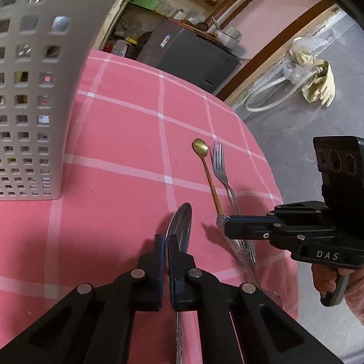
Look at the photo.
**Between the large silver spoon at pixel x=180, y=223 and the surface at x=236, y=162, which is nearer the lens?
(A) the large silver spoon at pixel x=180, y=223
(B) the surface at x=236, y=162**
A

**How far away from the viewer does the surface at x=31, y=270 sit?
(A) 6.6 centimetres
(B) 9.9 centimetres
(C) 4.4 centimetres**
A

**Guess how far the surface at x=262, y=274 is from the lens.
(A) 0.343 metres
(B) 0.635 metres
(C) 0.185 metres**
C

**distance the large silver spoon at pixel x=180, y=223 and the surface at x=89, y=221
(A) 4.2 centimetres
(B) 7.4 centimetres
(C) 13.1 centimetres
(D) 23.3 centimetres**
B

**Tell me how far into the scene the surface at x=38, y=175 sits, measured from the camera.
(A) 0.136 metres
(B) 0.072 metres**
B

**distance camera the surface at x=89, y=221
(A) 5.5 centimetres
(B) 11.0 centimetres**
B

